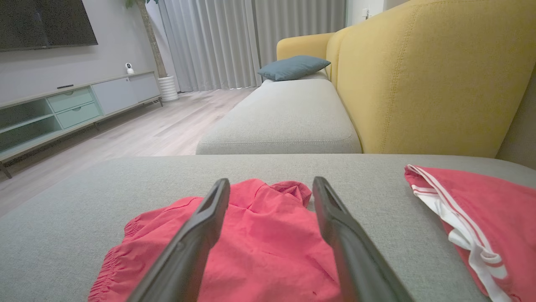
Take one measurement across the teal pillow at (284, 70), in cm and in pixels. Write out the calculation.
Actual span ≈ 53.1 cm
Opposite edges: (262, 76), (325, 60)
Span in pixels = √((325 − 262)² + (76 − 60)²) = 65 px
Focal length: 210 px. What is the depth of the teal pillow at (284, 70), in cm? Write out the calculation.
Distance = focal length × actual span ÷ span in pixels = 210 × 53.1 ÷ 65 = 171.6 cm
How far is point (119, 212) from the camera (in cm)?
34.4
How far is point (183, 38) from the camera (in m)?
3.564
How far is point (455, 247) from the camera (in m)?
0.223
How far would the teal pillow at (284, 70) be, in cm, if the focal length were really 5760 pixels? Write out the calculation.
Distance = focal length × actual span ÷ span in pixels = 5760 × 53.1 ÷ 65 = 4705.5 cm
